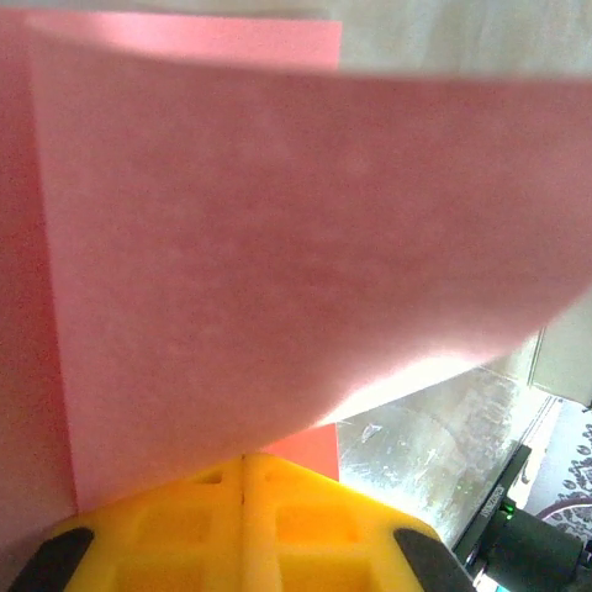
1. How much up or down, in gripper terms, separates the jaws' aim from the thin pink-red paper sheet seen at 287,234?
It's 0.051 m up.
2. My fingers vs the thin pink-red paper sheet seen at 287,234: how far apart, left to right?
Around 0.006 m to the right.
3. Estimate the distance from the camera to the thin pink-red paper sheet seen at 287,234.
Around 0.065 m.
